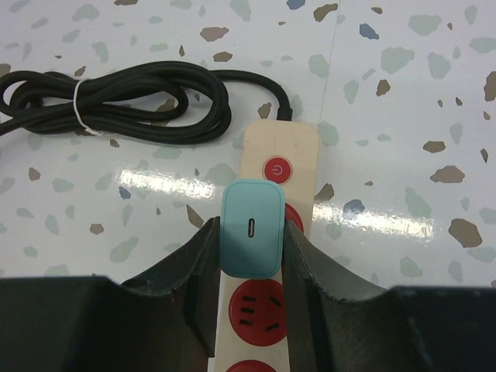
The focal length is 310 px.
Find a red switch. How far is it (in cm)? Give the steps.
Location: (277, 170)
Edges: (265, 165), (291, 174)
Size in the image = √((291 − 265)² + (174 − 165)²) = 28 px
Actual size ≈ 1.6 cm
Distance = focal length × actual size ÷ size in the image = 310 × 1.6 ÷ 28 = 17.7 cm
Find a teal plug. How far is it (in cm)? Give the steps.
Location: (252, 215)
Edges: (250, 277), (254, 180)
Size in the image = √((254 − 250)² + (277 − 180)²) = 97 px
Actual size ≈ 4.2 cm
Distance = focal length × actual size ÷ size in the image = 310 × 4.2 ÷ 97 = 13.4 cm
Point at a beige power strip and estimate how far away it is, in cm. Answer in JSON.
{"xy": [280, 149], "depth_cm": 18.0}
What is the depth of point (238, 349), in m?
0.169
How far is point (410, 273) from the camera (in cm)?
19.3
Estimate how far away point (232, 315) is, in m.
0.170
